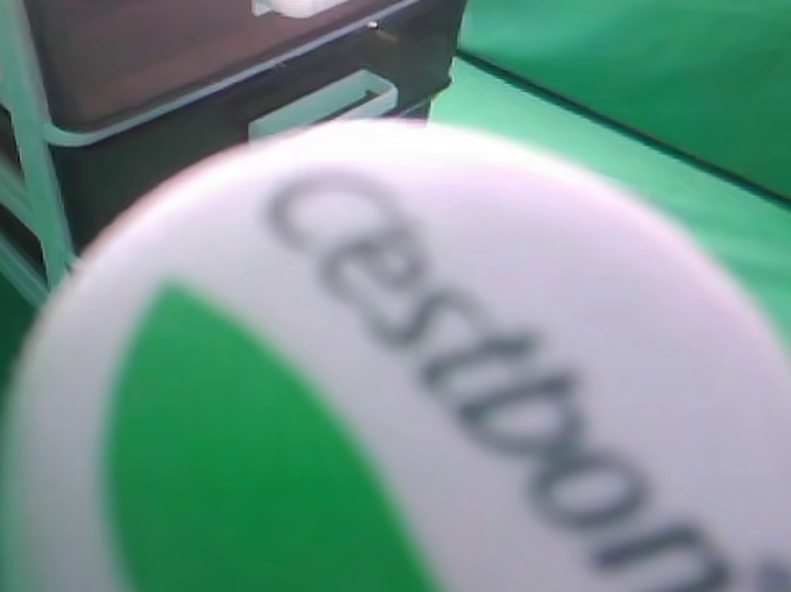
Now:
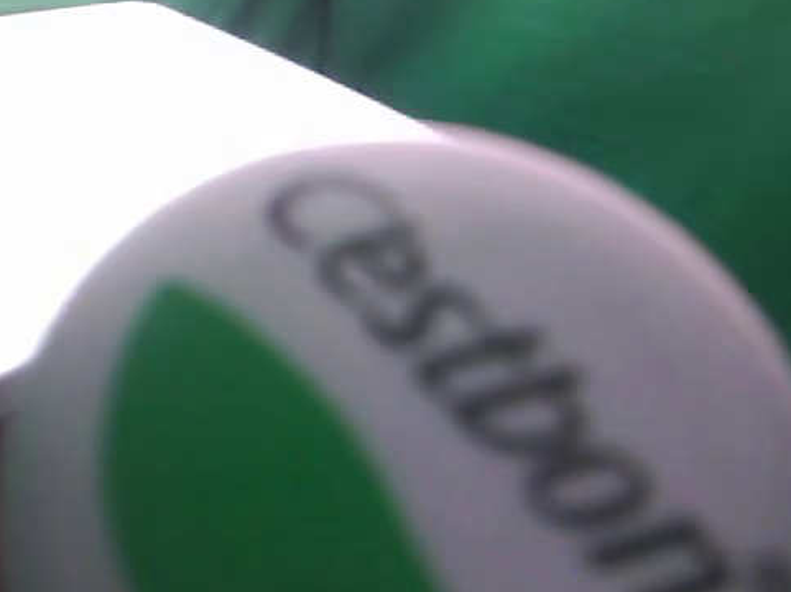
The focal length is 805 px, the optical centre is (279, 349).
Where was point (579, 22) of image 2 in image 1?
out of view
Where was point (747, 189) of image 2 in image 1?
out of view
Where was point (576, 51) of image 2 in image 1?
out of view
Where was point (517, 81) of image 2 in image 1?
out of view
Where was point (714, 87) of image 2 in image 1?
out of view
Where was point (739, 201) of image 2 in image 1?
out of view
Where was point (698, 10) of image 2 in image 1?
out of view
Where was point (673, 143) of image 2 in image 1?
out of view
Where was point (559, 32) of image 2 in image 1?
out of view
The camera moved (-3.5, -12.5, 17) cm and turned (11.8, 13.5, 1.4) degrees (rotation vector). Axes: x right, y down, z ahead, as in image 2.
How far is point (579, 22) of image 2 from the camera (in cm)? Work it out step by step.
Match in image 1: out of view, so can't triangulate
Depth by eye ~ 54.8 cm
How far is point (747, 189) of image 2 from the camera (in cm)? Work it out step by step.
Match in image 1: out of view, so can't triangulate
Depth by eye ~ 52.6 cm
